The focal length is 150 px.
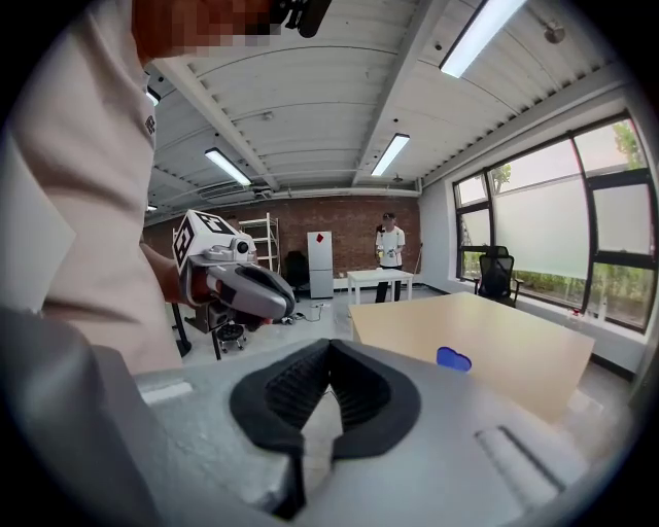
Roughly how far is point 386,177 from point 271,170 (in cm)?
284.2

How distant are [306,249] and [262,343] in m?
2.659

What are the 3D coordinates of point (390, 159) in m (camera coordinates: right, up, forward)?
(0.972, 1.675, 2.181)

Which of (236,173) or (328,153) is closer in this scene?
(236,173)

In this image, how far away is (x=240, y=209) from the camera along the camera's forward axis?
12.948 feet

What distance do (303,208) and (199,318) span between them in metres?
4.140

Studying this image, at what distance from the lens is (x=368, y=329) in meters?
0.717

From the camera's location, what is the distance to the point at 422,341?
56.4 cm

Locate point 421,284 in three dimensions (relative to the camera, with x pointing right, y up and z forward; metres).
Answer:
(2.707, -0.703, 4.247)

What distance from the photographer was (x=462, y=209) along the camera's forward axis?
9.244 feet

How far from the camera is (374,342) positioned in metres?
0.611

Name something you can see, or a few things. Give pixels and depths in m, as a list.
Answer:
- lid (452, 359): 0.346 m

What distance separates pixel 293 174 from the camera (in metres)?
3.388

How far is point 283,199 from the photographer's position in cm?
395.7

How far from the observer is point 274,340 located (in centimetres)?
192.9

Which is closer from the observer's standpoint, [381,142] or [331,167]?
[381,142]

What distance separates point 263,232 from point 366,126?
339.6 centimetres

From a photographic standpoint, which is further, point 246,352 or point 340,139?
point 340,139
